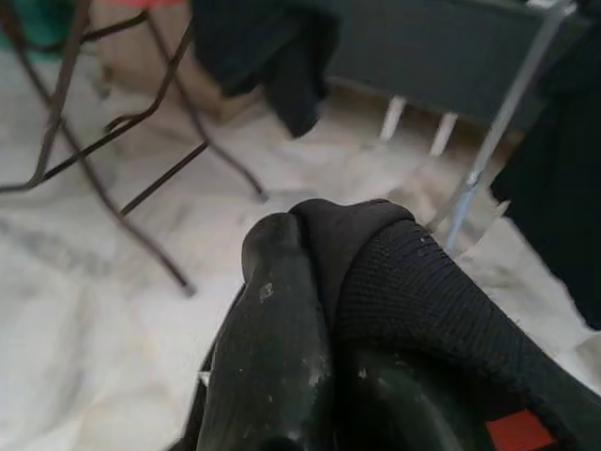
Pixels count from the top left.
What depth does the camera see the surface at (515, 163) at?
102.2 cm
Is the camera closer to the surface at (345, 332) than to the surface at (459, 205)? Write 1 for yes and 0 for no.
1
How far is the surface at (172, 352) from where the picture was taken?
88.4 cm
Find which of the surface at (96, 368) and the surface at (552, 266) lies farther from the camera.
the surface at (552, 266)
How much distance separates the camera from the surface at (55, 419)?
77.2 cm
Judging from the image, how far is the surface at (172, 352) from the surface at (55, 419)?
22.8 cm
